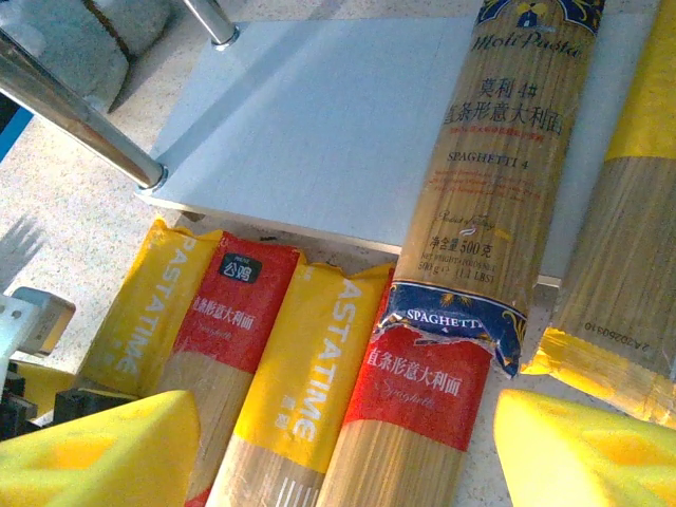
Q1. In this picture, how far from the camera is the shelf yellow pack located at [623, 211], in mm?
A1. roughly 211mm

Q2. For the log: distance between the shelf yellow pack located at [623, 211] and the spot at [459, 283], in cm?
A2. roughly 9.1cm

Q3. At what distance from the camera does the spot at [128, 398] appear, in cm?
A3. roughly 31.6cm

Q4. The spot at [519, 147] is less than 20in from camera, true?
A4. yes

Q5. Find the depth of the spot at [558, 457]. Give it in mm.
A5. roughly 67mm

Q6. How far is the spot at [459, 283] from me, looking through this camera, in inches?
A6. roughly 8.5in

